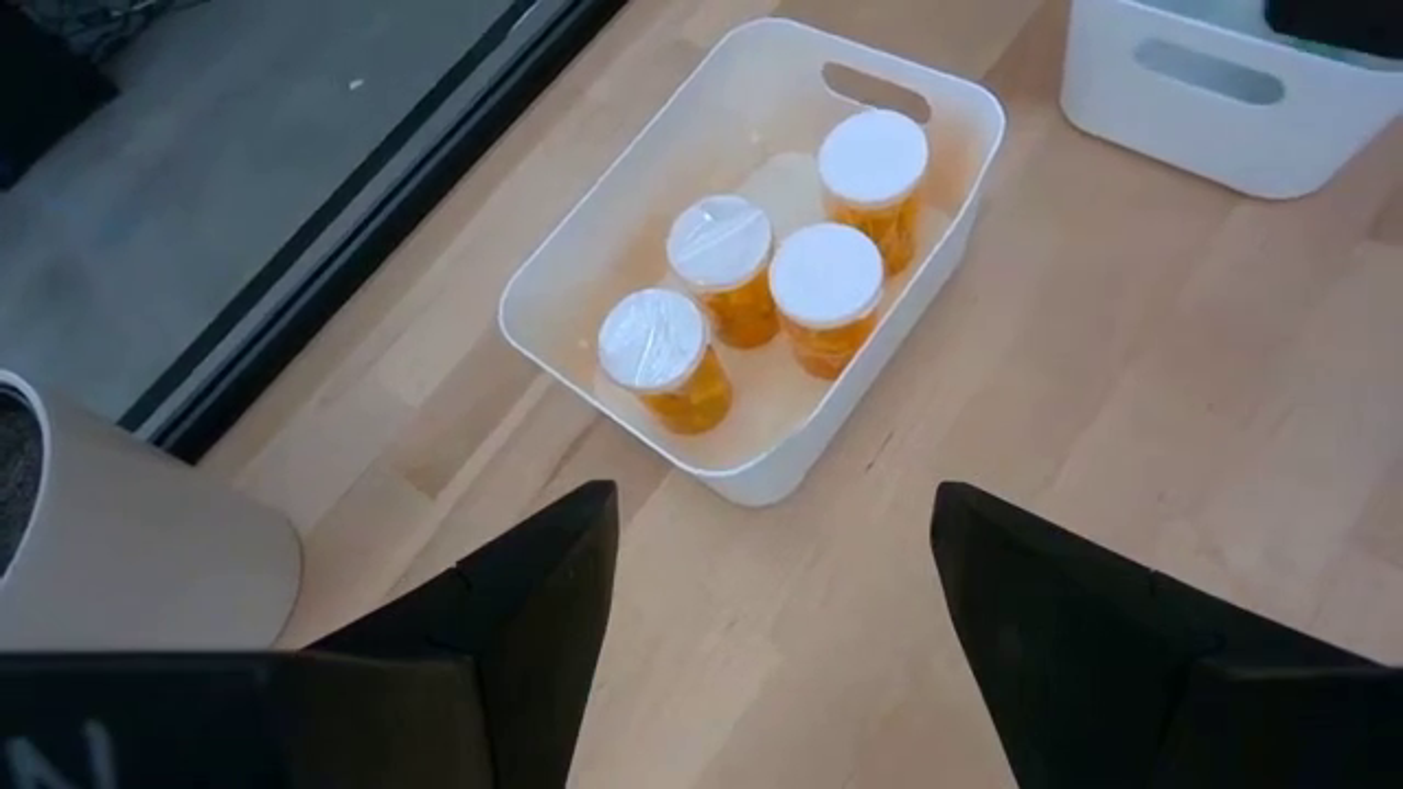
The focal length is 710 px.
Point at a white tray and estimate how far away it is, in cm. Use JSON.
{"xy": [742, 123], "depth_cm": 37.0}
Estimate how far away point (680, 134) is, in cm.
34.3
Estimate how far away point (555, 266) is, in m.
0.321
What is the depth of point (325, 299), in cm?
43.1
